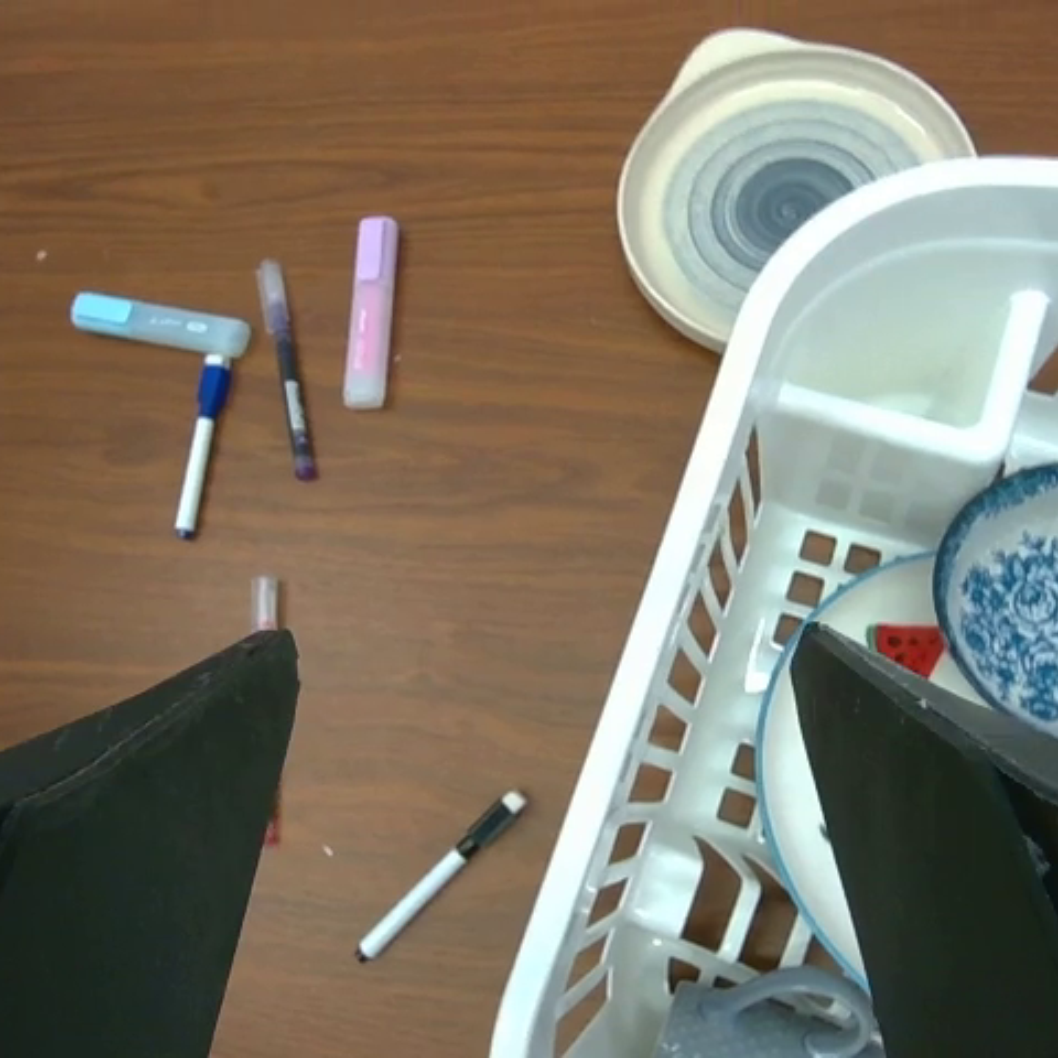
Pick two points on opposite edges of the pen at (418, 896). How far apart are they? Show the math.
Real size ≈ 11.4 cm
Edges: (357, 958), (522, 793)
Apparent size = √((522 − 357)² + (958 − 793)²) = 233 px
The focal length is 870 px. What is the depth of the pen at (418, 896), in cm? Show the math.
Distance = focal length × real size ÷ apparent size = 870 × 11.4 ÷ 233 = 42.6 cm
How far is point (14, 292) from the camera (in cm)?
56.0
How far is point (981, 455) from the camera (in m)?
0.33
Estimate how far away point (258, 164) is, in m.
0.55
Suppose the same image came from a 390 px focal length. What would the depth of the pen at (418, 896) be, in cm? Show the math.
Distance = focal length × real size ÷ apparent size = 390 × 11.4 ÷ 233 = 19.1 cm
